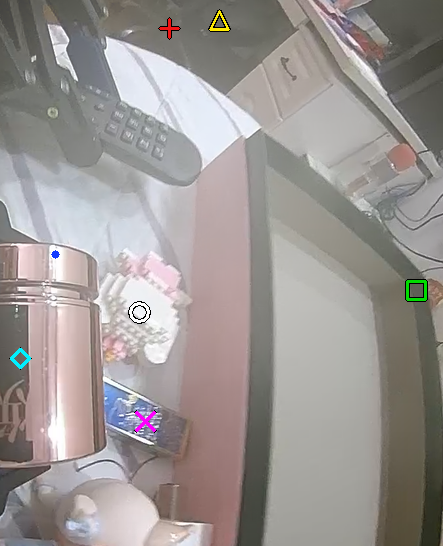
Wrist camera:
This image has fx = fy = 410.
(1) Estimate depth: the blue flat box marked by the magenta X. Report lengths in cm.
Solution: 16.6 cm
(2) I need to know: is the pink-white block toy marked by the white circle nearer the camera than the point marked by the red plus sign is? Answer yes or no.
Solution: yes
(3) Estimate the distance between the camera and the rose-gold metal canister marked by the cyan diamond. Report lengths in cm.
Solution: 7.9 cm
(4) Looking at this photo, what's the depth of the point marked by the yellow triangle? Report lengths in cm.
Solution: 143.6 cm
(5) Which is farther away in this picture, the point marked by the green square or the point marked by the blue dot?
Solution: the point marked by the green square
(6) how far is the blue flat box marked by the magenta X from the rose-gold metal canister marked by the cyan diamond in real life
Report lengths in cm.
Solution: 9.9 cm
